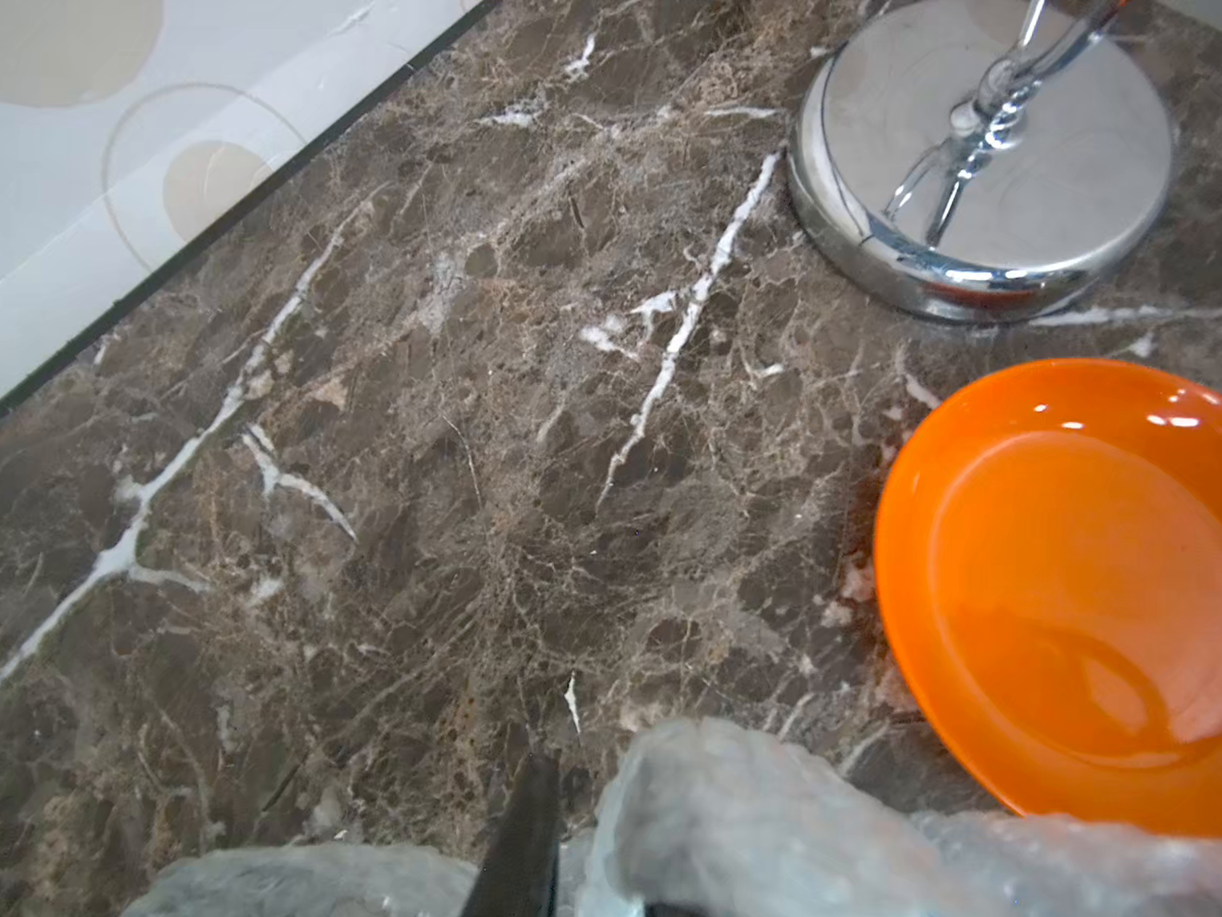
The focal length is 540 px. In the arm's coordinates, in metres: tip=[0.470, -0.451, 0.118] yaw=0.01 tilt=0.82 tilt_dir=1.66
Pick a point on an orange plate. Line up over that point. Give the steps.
Orange plate: at (1126, 563)
Where the gripper would land: (621, 740)
Offset right in the picture ≈ 0.173 m
Offset up in the picture ≈ 0.052 m
Picture right, in the arm's axes = (cos(yaw), sin(yaw)) = (cos(0.01), sin(0.01)) = (1.000, 0.010)
Picture up, in the arm's axes = (-sin(yaw), cos(yaw)) = (-0.010, 1.000)
Move = offset right × picture right + offset up × picture up = 0.173 × (1.000, 0.010) + 0.052 × (-0.010, 1.000) = (0.172, 0.054) m
Target = tip + move = (0.470, -0.451) + (0.172, 0.054) = (0.642, -0.397) m
Length of the move = √(0.172² + 0.054²) = 0.180 m
Lined up before the move (within 0.02 m)? 0.180 ≥ 0.02, so no
